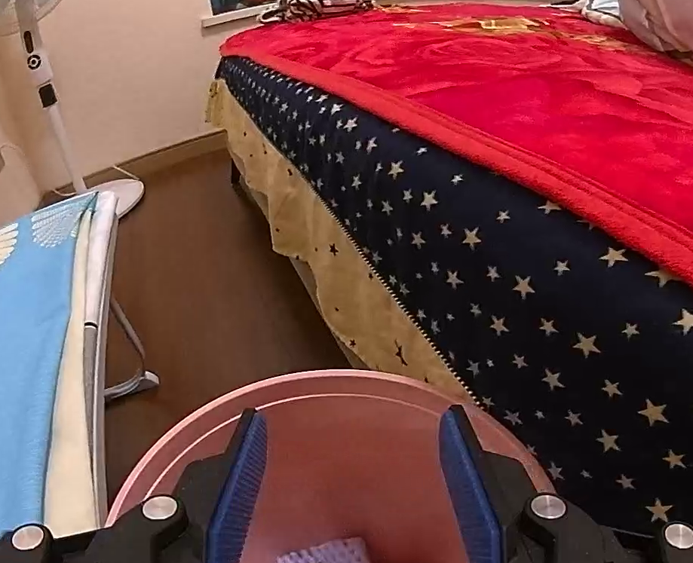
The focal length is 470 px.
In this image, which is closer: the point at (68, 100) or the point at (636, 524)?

the point at (636, 524)

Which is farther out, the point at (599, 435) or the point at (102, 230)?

the point at (102, 230)

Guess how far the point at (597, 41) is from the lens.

50.7 cm

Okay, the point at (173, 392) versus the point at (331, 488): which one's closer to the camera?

the point at (331, 488)

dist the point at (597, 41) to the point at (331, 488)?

63.2 cm

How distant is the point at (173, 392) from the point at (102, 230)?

37.9 cm

